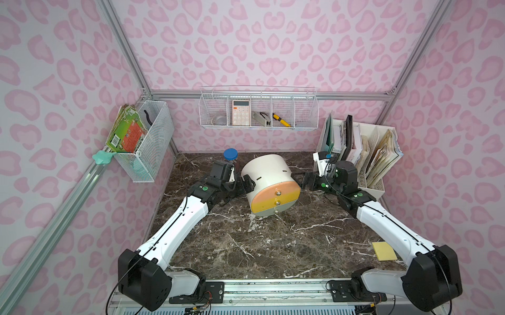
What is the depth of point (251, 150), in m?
1.252
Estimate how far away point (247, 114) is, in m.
0.966
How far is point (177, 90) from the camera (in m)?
0.961
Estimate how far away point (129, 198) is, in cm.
86.2
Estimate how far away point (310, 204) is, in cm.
99.8
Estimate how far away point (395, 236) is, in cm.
47.2
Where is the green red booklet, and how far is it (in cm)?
(128, 131), 74.5 cm
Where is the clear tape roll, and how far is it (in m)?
(221, 120), 0.998 m
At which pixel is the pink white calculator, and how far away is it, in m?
(240, 108), 0.966 m
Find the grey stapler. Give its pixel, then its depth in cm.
(260, 117), 102.2 cm
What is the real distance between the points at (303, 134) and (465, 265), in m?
0.860
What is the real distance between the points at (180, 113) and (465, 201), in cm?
126.7
